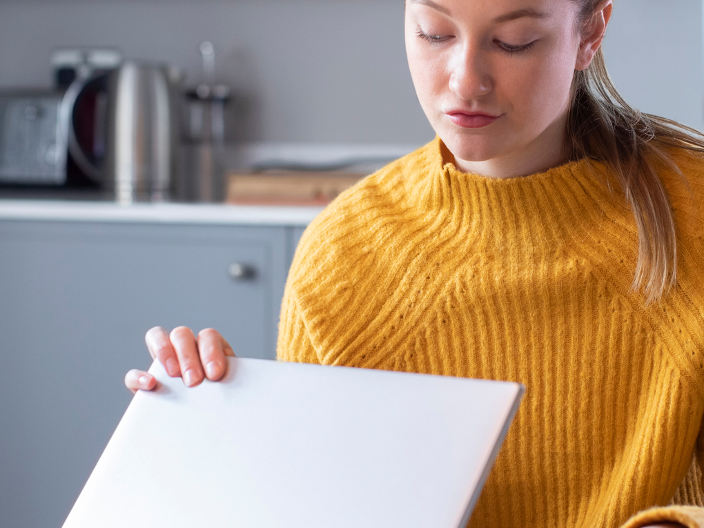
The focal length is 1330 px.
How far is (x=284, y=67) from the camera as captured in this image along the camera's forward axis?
3.08 m

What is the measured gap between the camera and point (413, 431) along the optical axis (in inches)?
29.0

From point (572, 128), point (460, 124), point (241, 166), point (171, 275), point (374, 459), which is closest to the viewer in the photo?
point (374, 459)

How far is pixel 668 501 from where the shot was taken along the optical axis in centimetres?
109

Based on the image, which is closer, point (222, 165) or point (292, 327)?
point (292, 327)

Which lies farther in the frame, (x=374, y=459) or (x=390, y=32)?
(x=390, y=32)

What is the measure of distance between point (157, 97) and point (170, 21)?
0.35m

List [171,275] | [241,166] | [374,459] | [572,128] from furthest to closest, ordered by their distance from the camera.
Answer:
[241,166], [171,275], [572,128], [374,459]

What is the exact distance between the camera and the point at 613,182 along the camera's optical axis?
1.16 meters

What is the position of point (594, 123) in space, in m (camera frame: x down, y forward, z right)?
(-0.13, 1.21, 0.22)

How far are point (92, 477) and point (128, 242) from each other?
1833 millimetres

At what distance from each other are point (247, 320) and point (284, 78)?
2.45 feet

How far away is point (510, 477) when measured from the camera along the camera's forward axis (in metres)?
1.13

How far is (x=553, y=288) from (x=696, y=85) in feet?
5.73

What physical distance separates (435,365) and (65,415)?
5.57 feet

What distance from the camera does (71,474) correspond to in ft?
8.92

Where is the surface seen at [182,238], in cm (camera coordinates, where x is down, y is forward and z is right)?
(-5, 260, -32)

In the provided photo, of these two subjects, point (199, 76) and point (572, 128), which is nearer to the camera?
point (572, 128)

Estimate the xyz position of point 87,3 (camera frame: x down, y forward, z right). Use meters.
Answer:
(-0.62, 3.21, -0.63)

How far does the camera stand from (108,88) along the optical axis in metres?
2.87

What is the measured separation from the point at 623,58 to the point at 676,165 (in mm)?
1699

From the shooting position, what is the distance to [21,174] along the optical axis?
2970mm

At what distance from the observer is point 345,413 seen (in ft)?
2.50
